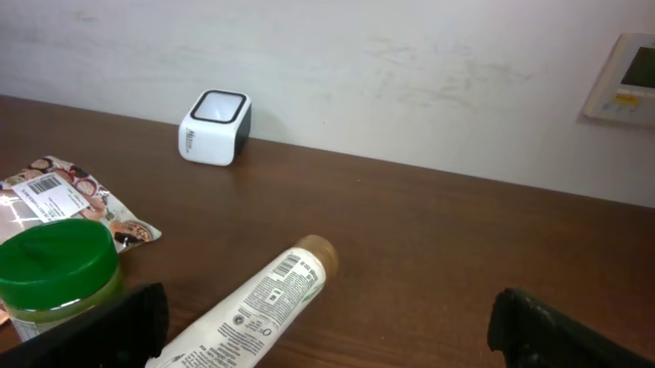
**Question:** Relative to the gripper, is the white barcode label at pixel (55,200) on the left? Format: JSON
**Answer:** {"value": true}

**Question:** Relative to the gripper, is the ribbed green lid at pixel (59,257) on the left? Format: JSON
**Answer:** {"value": true}

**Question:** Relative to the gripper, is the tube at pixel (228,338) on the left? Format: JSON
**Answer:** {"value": true}

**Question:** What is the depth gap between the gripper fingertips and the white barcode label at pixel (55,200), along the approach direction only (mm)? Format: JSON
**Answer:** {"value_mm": 225}

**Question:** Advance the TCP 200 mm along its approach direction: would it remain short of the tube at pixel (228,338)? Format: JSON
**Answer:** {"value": false}

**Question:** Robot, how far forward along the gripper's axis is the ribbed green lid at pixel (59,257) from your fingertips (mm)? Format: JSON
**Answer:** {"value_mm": 104}

